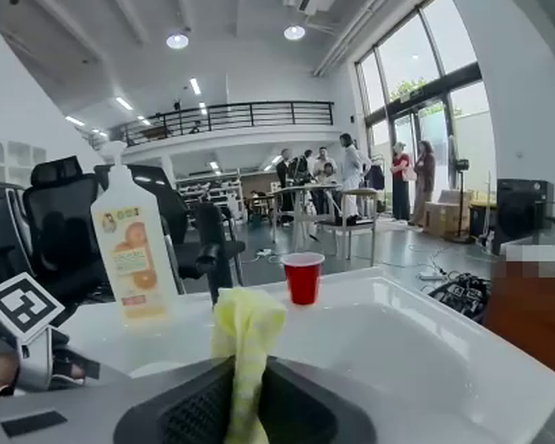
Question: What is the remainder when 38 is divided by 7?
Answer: Three

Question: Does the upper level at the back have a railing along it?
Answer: Yes, a dark railing runs along the upper level.

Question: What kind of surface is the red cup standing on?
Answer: A glossy white tabletop

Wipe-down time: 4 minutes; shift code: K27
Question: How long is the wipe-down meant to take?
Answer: The wipe-down is meant to take 4 minutes.

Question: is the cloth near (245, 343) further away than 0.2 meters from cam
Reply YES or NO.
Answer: NO

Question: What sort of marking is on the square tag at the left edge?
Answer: A blocky black-and-white pattern

